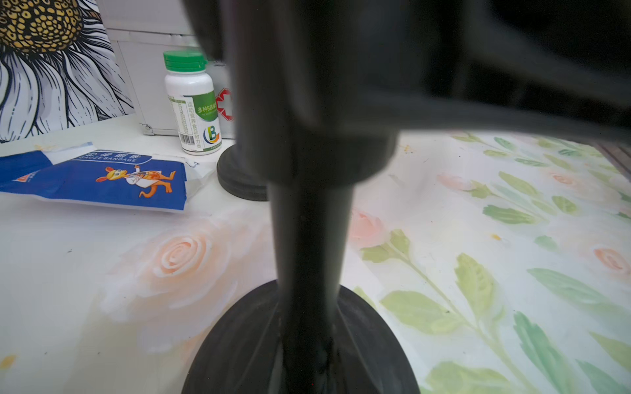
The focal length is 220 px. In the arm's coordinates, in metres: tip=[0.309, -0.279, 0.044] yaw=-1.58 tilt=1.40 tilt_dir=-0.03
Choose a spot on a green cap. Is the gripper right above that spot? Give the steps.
Green cap: at (180, 60)
Where the gripper would land: (302, 361)
Offset right in the picture ≈ -0.143 m
Offset up in the picture ≈ 0.227 m
Picture right, in the arm's axes = (cos(yaw), sin(yaw)) = (cos(-1.58), sin(-1.58)) = (-0.009, -1.000)
Picture up, in the arm's axes = (-sin(yaw), cos(yaw)) = (1.000, -0.009)
Move = offset right · picture right + offset up · picture up = -0.143 · (-0.009, -1.000) + 0.227 · (1.000, -0.009) = (0.228, 0.141) m
New position = tip + move = (0.309, -0.279) + (0.228, 0.141) = (0.537, -0.138) m
Length of the move = √(0.228² + 0.141²) = 0.268 m
Lined up (within 0.02 m)? 0.268 ≥ 0.02, so no
